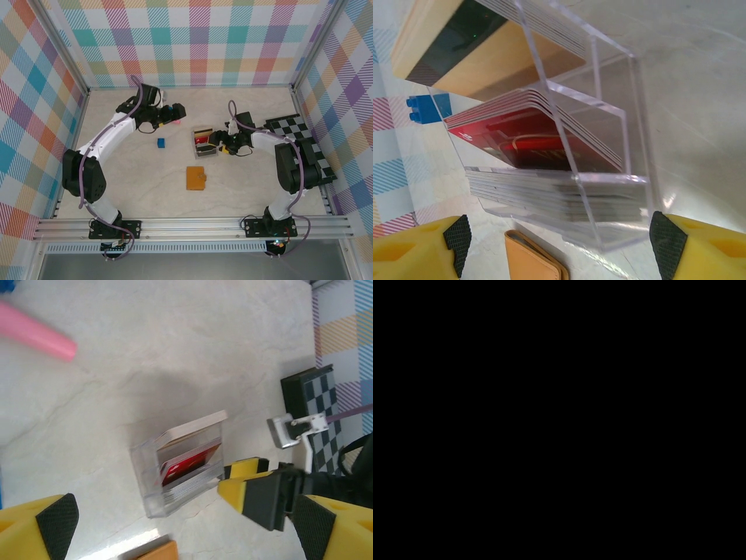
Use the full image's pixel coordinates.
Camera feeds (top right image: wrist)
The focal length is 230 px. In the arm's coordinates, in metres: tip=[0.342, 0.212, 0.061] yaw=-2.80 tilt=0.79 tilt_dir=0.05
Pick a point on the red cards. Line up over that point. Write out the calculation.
Red cards: at (528, 137)
Where the gripper would land: (560, 227)
Offset right in the picture ~ -0.017 m
Offset up in the picture ~ 0.035 m
Picture right, in the arm's axes = (cos(yaw), sin(yaw)) = (cos(-2.80), sin(-2.80)) = (-0.942, -0.335)
Picture up, in the arm's axes = (-sin(yaw), cos(yaw)) = (0.335, -0.942)
Move = offset right * picture right + offset up * picture up = -0.017 * (-0.942, -0.335) + 0.035 * (0.335, -0.942) = (0.028, -0.027) m
New position = tip + move = (0.342, 0.212) + (0.028, -0.027) = (0.370, 0.185) m
Distance to move = sqrt(0.028**2 + (-0.027)**2) = 0.039 m
Lined up to begin with (within 0.02 m)? 0.039 >= 0.02, so no
